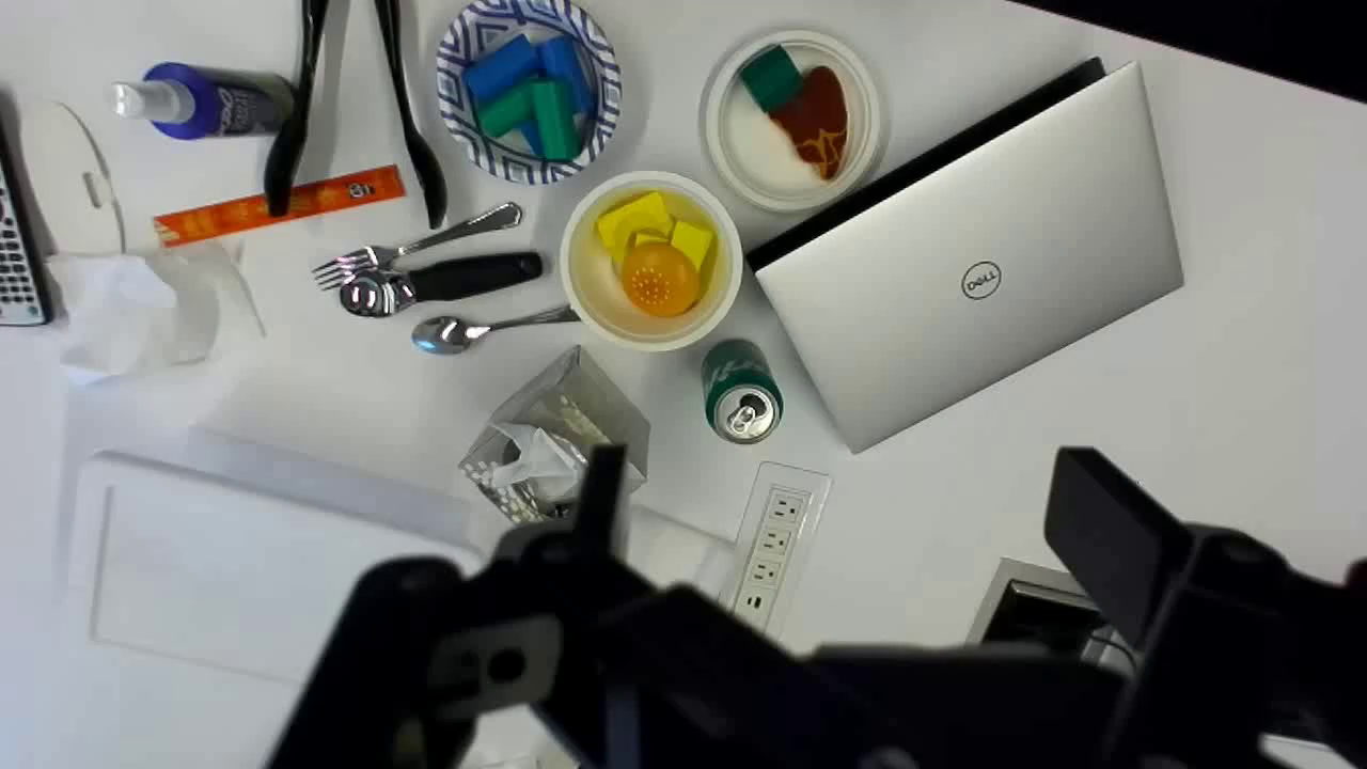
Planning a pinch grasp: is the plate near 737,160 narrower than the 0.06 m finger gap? No
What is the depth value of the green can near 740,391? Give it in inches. Roughly 25 in
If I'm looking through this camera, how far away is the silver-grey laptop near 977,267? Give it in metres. Roughly 0.68 m
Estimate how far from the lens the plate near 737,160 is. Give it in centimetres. Roughly 69 cm
